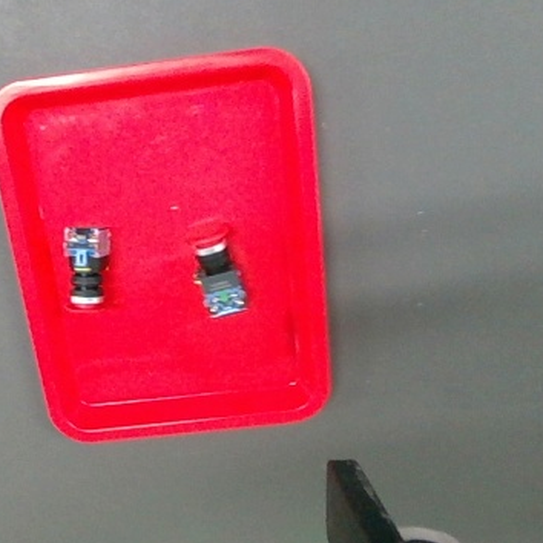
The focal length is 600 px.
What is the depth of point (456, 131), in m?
0.505
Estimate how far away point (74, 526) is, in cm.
63.1
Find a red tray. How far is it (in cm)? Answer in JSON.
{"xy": [152, 151], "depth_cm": 51.5}
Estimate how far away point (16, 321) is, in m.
0.564
